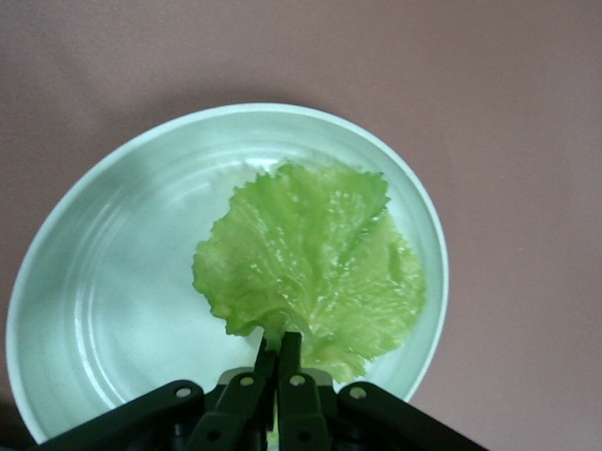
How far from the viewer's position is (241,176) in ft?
0.517

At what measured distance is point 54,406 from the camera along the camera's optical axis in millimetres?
145

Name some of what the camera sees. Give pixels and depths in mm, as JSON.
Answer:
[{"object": "mint green plate", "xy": [104, 283], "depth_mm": 151}, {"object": "crinkled green lettuce", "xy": [315, 272], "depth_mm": 158}]

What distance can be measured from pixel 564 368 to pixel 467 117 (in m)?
0.245

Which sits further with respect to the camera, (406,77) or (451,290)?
(451,290)

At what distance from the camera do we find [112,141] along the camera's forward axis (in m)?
0.151

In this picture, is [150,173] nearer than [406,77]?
Yes

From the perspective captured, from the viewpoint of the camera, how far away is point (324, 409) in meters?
0.109

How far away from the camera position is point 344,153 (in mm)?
166

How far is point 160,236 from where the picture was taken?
0.509ft

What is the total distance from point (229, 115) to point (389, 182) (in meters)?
0.087

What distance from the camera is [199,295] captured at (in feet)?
0.559

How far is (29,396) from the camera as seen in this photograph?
136 millimetres

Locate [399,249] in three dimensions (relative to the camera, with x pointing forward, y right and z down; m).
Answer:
(0.179, 0.047, 0.010)

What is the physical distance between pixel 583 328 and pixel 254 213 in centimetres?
31.4

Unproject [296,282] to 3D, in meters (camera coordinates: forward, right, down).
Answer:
(0.156, -0.003, 0.023)

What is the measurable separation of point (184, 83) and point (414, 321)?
0.154m

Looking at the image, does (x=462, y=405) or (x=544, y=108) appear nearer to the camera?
(x=544, y=108)
